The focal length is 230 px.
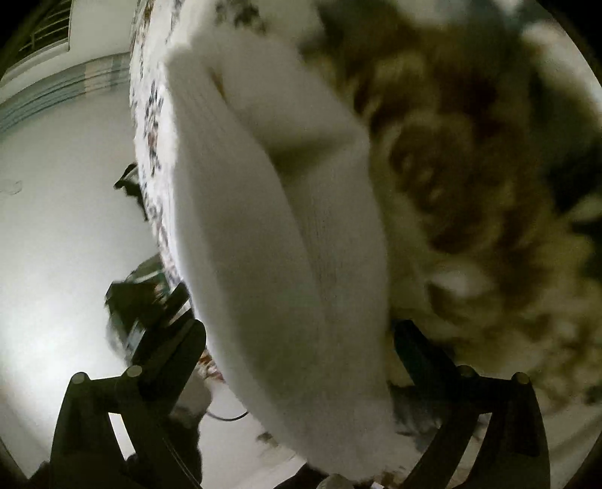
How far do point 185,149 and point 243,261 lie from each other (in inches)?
1.92

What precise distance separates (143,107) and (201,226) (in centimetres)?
59.4

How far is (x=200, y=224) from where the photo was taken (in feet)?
0.262

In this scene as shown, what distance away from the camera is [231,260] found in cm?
8.6

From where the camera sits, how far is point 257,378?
0.093 meters

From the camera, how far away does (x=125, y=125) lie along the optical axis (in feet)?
4.245

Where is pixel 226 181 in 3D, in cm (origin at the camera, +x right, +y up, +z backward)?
(-2.7, 2.7, -7.9)

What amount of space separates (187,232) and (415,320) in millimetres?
108

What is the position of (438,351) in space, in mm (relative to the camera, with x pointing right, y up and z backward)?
(57, -40, -78)

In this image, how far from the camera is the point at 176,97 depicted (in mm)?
67

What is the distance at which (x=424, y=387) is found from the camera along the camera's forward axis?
69mm

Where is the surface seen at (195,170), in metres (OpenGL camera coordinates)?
(-0.039, 0.031, -0.075)

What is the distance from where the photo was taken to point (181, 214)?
0.080 m

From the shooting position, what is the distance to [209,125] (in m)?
0.072

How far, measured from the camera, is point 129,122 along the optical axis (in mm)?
1314
